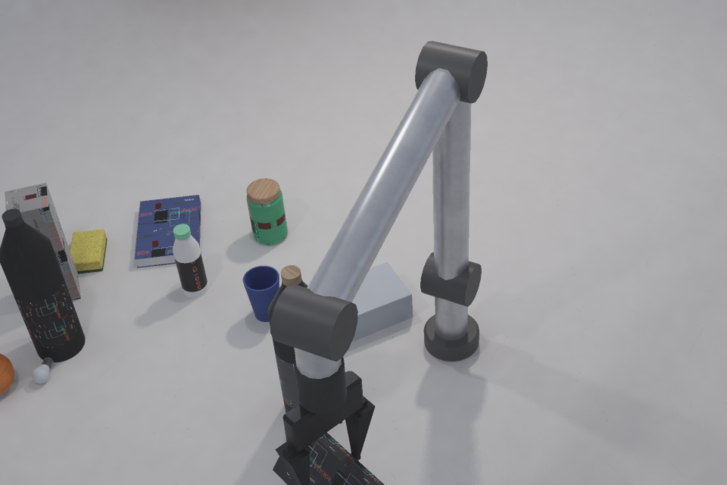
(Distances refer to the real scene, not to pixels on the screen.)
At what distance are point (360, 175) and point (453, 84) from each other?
0.792 m

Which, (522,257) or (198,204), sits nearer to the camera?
(522,257)

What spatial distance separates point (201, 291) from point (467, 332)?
1.688 ft

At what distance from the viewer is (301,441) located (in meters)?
1.304

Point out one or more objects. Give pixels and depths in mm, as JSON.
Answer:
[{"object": "sponge", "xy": [88, 250], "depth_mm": 2001}, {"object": "bulb", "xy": [42, 371], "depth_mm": 1773}]

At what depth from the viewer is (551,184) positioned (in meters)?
2.108

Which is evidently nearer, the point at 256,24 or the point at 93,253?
the point at 93,253

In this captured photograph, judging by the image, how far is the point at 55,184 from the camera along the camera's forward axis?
221.5 centimetres

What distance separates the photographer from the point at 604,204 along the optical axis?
2.051 metres

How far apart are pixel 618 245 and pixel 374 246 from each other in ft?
2.765

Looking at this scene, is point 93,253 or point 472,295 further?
point 93,253

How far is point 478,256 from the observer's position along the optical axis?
1.960 meters

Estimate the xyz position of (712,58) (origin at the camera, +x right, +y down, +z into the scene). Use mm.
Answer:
(832, -437, 2420)

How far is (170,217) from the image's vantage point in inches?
81.42

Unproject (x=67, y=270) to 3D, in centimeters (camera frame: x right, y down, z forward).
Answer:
(-55.0, 5.1, 188.9)

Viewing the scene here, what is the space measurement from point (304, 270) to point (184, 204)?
0.319 metres

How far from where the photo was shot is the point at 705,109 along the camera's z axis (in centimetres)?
227.0

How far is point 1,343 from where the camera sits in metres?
1.866
